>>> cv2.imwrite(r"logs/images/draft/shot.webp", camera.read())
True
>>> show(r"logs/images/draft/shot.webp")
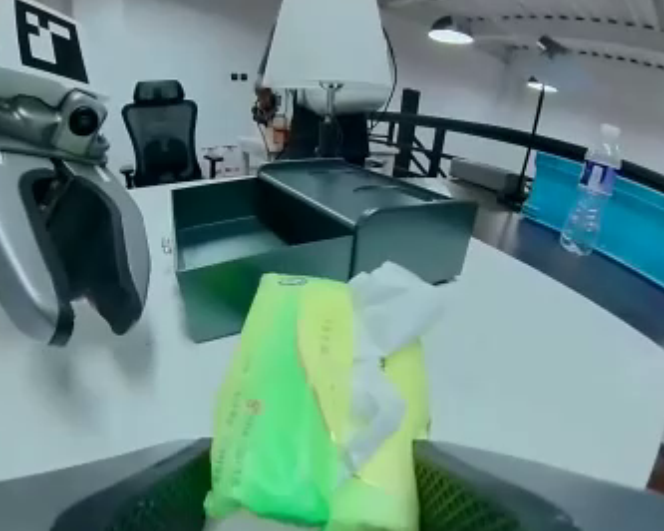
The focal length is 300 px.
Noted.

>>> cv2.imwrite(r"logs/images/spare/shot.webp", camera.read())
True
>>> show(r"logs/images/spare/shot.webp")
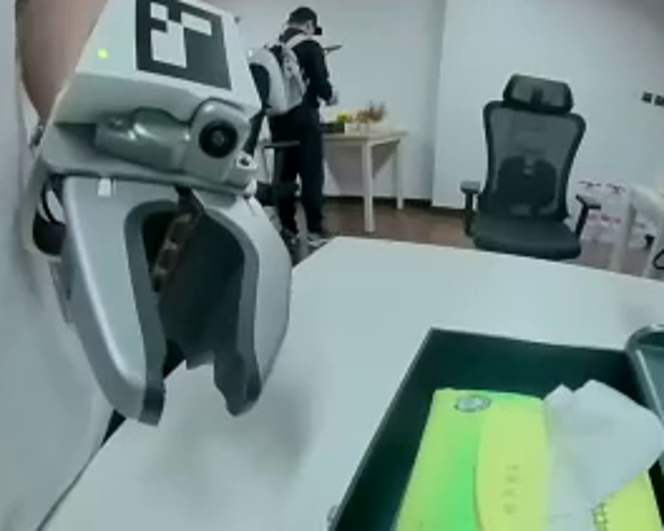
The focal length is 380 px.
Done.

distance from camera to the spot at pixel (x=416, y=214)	4095 millimeters
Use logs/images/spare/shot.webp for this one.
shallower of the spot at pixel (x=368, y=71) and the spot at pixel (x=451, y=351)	The spot at pixel (x=451, y=351)
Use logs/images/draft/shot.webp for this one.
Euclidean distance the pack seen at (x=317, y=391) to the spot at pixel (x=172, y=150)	2406 millimeters
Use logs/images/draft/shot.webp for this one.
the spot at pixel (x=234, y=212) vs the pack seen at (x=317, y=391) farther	The spot at pixel (x=234, y=212)
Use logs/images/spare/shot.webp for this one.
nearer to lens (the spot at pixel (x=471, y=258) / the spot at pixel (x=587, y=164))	The spot at pixel (x=471, y=258)
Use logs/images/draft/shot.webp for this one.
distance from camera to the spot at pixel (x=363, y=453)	78 millimeters
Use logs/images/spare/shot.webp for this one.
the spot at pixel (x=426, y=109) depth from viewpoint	3914 millimeters
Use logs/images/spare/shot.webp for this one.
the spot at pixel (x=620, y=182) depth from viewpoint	3133 millimeters
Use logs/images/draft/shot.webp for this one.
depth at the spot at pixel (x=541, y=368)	199 millimeters
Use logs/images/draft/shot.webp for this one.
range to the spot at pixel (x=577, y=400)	170 millimeters
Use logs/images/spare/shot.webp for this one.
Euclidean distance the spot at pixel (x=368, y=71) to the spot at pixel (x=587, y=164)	2361 millimeters
